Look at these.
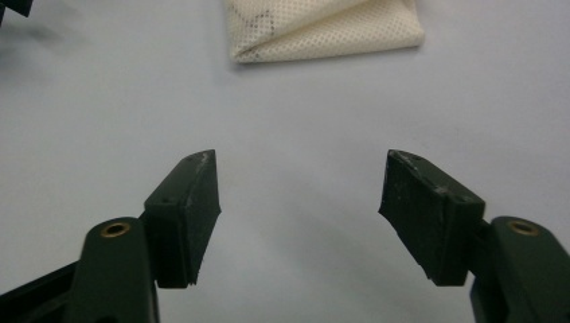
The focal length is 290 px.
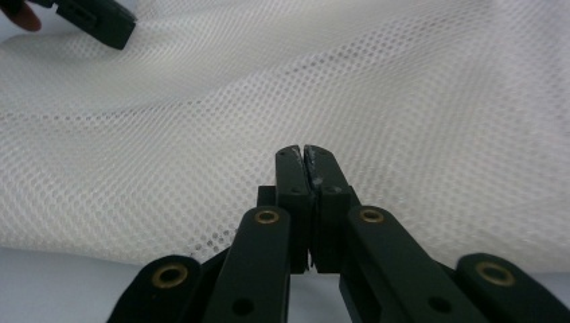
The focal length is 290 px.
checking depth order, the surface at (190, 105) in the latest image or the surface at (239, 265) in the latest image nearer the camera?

surface at (239, 265) in the latest image

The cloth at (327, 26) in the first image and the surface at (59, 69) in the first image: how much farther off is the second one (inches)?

1.4

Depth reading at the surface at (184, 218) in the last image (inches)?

5.6

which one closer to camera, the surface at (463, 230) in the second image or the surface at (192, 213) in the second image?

surface at (463, 230) in the second image

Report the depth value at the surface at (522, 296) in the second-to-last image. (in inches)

2.0

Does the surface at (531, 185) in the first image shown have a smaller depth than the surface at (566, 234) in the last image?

Nope

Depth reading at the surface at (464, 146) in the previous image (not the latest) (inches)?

6.6

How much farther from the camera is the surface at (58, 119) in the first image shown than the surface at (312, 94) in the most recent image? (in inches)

1.6

